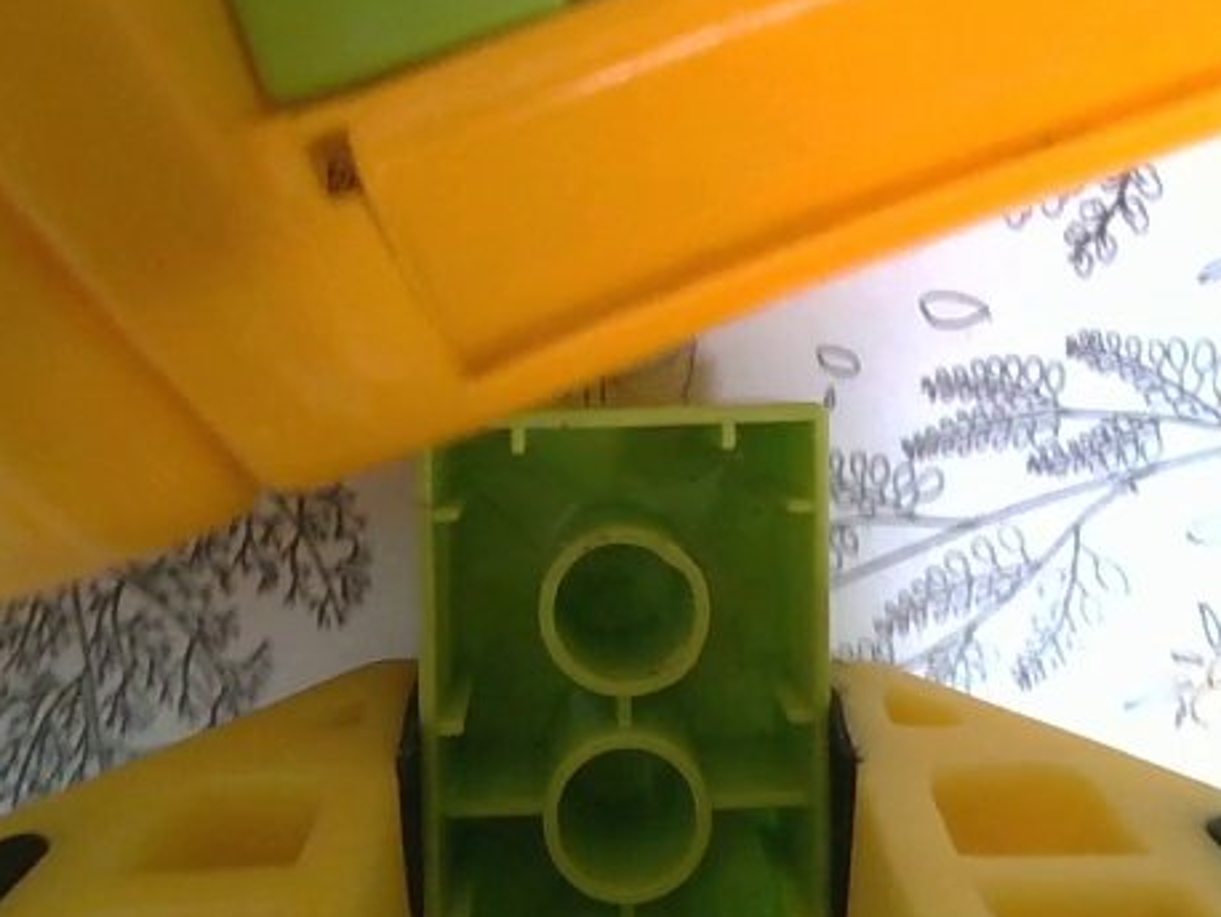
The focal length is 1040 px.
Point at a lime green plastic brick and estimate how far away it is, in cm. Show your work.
Pixel: (627, 699)
Opposite edges: (422, 689), (827, 689)
Span in the image = 827 - 422 = 405 px
True span ≈ 3.2 cm
Depth = focal length × true span / span in the image = 1040 × 3.2 / 405 = 8.2 cm
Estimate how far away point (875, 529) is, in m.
0.106
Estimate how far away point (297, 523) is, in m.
0.103
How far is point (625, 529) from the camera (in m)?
0.081
